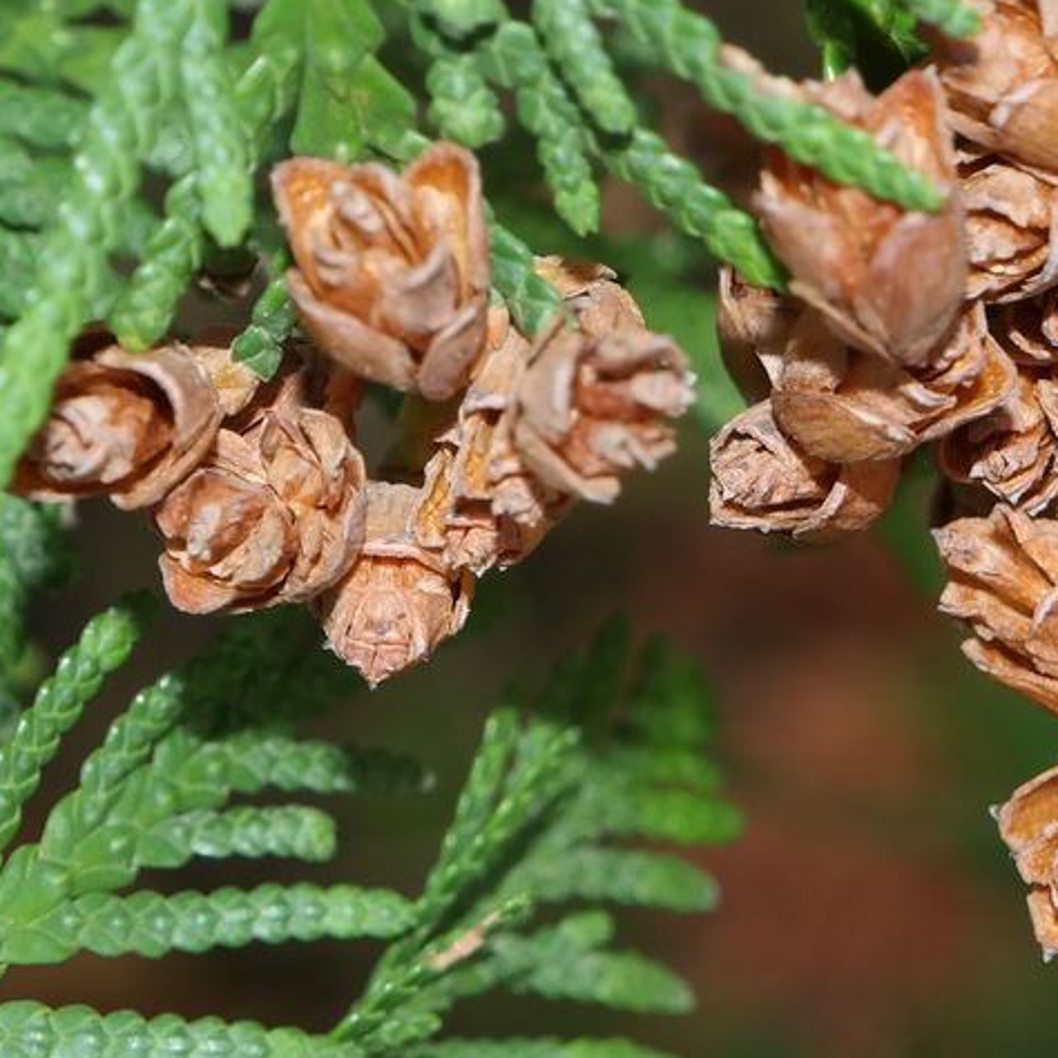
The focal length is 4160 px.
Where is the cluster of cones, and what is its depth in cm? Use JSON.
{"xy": [295, 420], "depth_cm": 14.5}
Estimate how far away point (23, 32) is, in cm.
16.9
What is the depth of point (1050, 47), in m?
0.139
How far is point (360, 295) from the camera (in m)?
0.139
